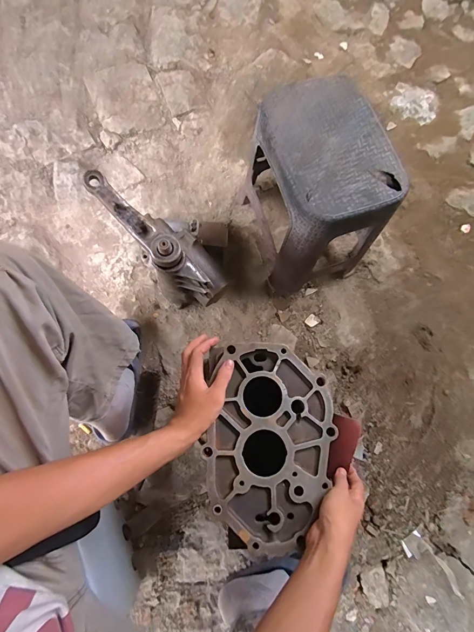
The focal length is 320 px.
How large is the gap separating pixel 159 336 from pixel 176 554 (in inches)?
16.78

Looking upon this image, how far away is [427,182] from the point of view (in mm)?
849

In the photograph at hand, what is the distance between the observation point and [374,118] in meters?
0.553

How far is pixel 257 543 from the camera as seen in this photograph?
415mm

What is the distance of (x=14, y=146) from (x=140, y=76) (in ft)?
1.263

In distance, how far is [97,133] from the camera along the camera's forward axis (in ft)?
2.818

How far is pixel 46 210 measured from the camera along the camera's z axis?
2.621ft

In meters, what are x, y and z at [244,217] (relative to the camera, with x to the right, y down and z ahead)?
(0.020, -0.254, 0.827)

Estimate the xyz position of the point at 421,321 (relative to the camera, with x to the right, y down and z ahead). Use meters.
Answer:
(0.437, 0.013, 0.761)

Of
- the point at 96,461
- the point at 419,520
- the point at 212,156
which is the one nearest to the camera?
the point at 96,461

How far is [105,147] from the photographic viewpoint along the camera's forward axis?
2.809 feet

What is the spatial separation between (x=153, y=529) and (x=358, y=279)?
27.64 inches

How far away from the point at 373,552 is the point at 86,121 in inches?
47.88

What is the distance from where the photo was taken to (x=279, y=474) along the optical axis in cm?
44.2

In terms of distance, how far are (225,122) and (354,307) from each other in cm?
61.5

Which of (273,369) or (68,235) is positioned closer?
(273,369)

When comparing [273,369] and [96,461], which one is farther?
[273,369]

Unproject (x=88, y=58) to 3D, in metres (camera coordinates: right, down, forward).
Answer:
(-0.417, -0.722, 0.900)

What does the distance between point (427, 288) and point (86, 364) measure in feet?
2.523

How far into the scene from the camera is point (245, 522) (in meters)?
0.426

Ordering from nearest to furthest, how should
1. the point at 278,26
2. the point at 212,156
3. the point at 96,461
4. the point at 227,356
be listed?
the point at 96,461, the point at 227,356, the point at 212,156, the point at 278,26

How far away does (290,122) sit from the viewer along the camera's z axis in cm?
55.2

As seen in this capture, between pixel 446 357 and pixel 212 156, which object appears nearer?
pixel 446 357
